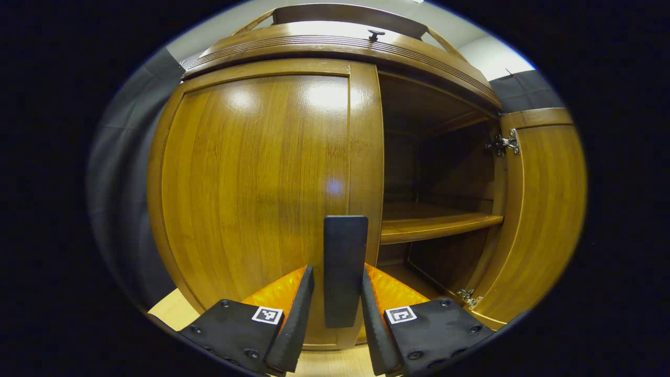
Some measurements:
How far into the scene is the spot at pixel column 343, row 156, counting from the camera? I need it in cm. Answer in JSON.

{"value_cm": 14.4}

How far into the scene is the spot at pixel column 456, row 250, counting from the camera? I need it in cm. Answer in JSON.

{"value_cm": 31.7}

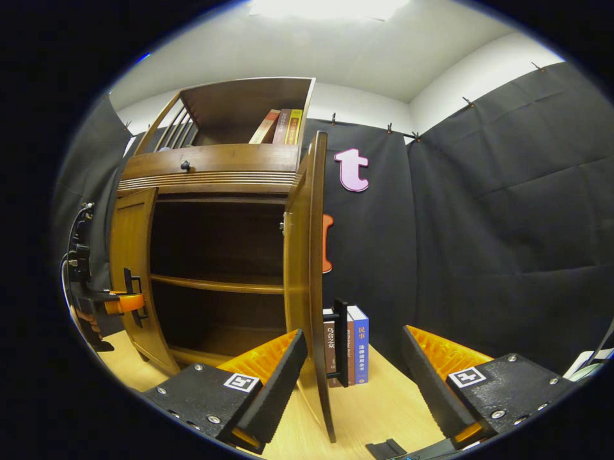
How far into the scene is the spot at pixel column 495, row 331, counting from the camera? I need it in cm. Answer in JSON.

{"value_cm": 42.9}

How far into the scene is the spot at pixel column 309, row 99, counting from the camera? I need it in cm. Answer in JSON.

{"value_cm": 59.2}

